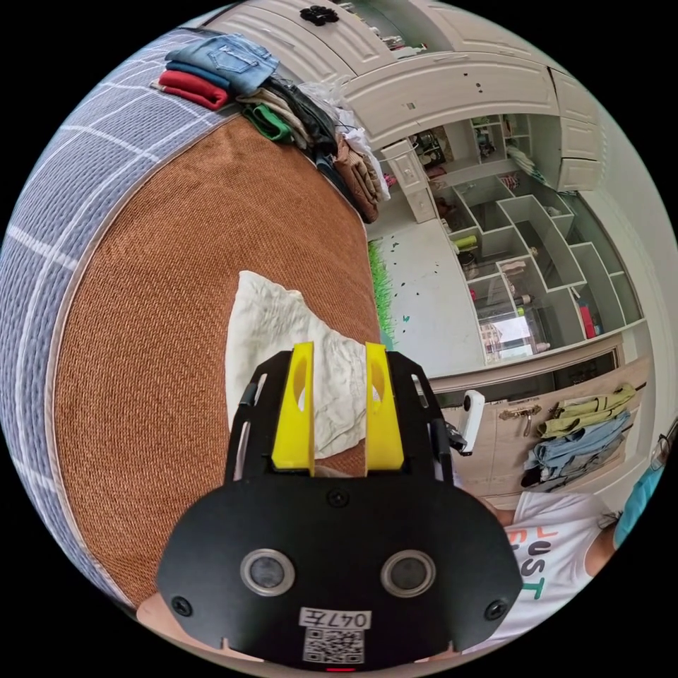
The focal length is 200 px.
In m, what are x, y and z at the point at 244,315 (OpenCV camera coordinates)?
(-0.154, -0.048, 0.293)

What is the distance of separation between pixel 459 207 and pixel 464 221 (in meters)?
0.23

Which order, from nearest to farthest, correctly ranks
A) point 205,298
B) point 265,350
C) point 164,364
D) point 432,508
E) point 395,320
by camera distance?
point 432,508
point 164,364
point 205,298
point 265,350
point 395,320

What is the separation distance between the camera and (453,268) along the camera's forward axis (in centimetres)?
177.6

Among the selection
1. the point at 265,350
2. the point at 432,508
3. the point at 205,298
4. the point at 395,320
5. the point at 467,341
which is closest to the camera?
the point at 432,508

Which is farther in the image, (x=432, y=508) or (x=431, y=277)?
(x=431, y=277)

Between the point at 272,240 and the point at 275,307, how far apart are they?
191 mm

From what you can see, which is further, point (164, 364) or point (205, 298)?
point (205, 298)

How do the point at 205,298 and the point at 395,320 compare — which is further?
the point at 395,320

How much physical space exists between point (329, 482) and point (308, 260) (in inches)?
21.74

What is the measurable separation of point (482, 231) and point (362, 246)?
1.81 meters

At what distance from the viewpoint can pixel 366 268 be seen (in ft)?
2.95

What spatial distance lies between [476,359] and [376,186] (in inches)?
62.91

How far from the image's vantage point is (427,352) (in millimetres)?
1837

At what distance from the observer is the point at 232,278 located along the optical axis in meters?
0.31

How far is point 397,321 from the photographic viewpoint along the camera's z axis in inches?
80.87

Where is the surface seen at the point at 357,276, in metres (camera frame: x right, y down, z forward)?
(0.069, -0.280, 0.779)

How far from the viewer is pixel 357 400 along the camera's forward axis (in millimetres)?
546

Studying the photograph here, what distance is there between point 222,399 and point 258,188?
0.51 m

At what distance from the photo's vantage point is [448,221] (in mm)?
2151

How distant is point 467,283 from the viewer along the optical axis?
5.603ft

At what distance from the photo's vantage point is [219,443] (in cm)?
23.5

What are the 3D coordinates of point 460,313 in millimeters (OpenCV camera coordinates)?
(1146, -302, 1693)
